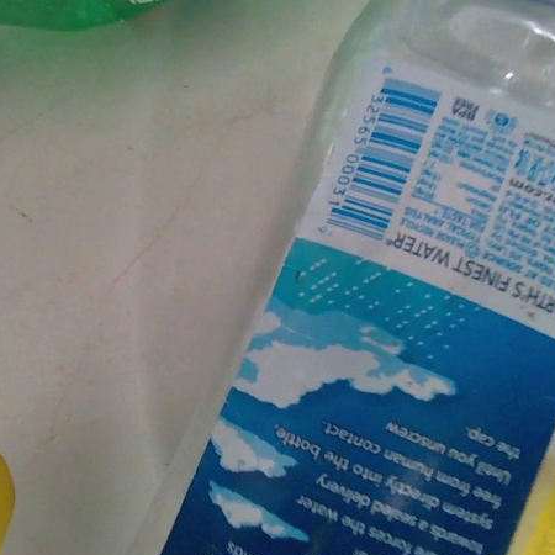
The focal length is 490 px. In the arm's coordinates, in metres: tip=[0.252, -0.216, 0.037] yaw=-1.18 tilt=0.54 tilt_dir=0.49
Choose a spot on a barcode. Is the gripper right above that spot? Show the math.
Barcode: pixel (387, 157)
Spot straight below the gripper: (241, 475)
Gap right in the image ≈ 0.022 m
Gap up in the image ≈ 0.050 m
Image right, in the arm's axes = (cos(yaw), sin(yaw)) = (cos(-1.18), sin(-1.18)) = (0.381, -0.925)
Image up, in the arm's axes = (-sin(yaw), cos(yaw)) = (0.925, 0.381)
Move = gap right × image right + gap up × image up = 0.022 × (0.381, -0.925) + 0.050 × (0.925, 0.381) = (0.055, -0.001) m
Target = tip + move = (0.252, -0.216) + (0.055, -0.001) = (0.307, -0.217) m
Distance to move = √(0.055² + (-0.001)²) = 0.055 m
Lined up (within 0.02 m)? 0.055 ≥ 0.02, so no
